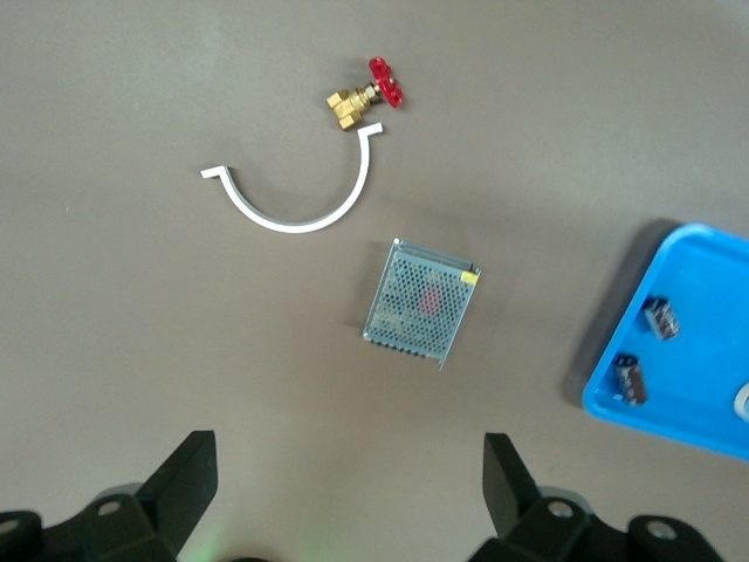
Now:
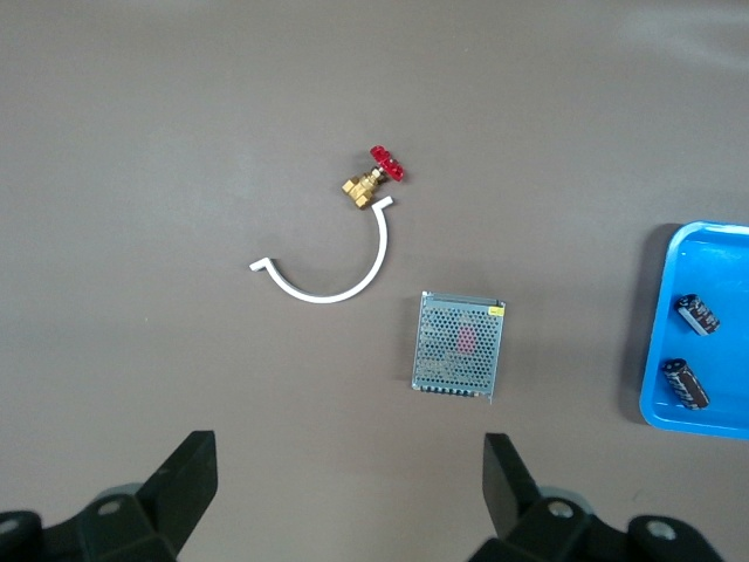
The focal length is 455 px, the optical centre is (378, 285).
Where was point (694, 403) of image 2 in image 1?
[634, 398]
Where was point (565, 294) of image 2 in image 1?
[543, 271]
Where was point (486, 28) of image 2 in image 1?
out of view
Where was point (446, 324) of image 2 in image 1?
[413, 282]
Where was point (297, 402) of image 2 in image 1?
[236, 330]
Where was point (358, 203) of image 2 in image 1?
[342, 123]
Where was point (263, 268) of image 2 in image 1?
[217, 177]
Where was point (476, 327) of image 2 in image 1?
[445, 290]
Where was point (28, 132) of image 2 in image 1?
out of view
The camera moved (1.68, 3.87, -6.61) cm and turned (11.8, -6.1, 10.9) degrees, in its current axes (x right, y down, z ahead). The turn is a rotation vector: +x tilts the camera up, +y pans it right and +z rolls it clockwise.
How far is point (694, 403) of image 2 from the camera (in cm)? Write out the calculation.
Match in image 1: (634, 398)
Lens distortion: small
With the camera's turn undone = (634, 398) rotated by (-11.8, 6.1, -10.9) degrees = (752, 452)
Disparity in x = 752 - 694 = 58 px
Pixels from centre = 752 - 378 = 374 px
Depth = (focal length * move right - pixels from centre * move ahead) / disparity = (455 * 1.68 - 374 * (-6.61)) / 58 = (764.4 - (-2472.14)) / 58 = 3236.54 / 58 = 55.8 cm
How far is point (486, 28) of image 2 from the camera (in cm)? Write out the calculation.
Match in image 1: out of view, so can't triangulate
Depth by eye ~ 55.5 cm
